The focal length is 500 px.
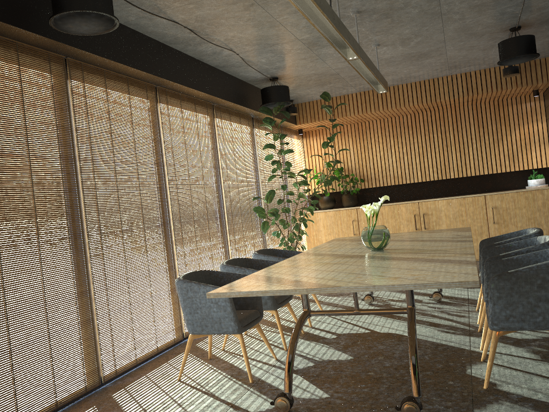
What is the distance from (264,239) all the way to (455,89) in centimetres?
441

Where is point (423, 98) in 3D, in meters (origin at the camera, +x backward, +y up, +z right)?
(-9.33, 2.00, 2.76)

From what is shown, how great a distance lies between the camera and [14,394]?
3.75 meters

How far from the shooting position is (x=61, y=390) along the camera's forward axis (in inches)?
165

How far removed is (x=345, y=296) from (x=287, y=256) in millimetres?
1491

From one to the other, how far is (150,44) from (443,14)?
11.1 feet

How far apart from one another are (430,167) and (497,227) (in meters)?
1.80

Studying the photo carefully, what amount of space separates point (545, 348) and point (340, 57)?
4.61 metres

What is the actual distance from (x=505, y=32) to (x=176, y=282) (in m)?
5.57

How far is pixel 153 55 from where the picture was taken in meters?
5.55

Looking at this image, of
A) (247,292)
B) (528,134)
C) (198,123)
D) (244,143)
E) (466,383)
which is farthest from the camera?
(528,134)

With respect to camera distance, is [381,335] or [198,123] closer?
[381,335]

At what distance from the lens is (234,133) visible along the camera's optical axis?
794cm

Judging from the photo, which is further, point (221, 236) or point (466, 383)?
point (221, 236)

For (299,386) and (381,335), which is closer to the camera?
(299,386)

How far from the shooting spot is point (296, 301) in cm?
766

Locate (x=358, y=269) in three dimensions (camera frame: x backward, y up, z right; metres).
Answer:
(-3.94, -0.49, 0.66)

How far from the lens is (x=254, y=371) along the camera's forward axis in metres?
4.61

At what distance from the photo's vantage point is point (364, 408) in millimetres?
3546

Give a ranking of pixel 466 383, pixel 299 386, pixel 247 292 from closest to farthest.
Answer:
pixel 247 292
pixel 466 383
pixel 299 386

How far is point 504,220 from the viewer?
30.9 feet

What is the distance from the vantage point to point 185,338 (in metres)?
6.06

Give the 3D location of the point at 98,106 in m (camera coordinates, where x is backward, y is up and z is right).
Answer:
(-4.98, 0.99, -1.75)
